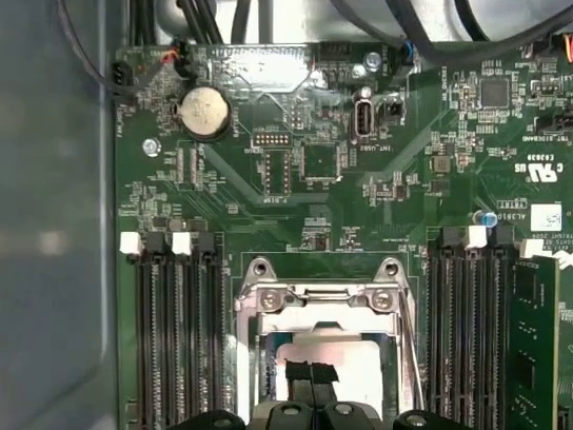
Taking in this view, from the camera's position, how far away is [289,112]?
18.0 cm

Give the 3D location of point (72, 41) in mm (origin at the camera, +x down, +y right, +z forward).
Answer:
(-59, -73, 142)

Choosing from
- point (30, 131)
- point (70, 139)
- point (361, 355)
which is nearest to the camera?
point (30, 131)

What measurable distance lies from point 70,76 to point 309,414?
0.140 meters

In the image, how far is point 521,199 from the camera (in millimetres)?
179

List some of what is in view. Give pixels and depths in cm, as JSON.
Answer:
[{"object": "board", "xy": [297, 173], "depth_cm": 18.0}, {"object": "white sticker", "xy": [545, 218], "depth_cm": 17.8}, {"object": "cpu", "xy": [355, 357], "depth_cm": 17.1}]

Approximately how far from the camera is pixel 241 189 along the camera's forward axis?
0.180m

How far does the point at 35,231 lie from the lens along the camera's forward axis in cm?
13.0

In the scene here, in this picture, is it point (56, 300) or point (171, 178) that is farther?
point (171, 178)

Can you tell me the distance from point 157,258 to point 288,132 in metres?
0.076

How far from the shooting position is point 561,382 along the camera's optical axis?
17.9cm

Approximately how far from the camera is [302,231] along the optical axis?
7.09 inches

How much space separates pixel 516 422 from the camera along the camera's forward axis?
0.551 ft

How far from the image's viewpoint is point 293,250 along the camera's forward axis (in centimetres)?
18.0

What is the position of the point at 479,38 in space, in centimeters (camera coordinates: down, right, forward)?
(-7.7, 8.5, 18.3)

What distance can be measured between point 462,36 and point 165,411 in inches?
8.42

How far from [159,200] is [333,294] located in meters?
0.085

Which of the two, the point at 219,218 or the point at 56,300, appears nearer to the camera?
the point at 56,300
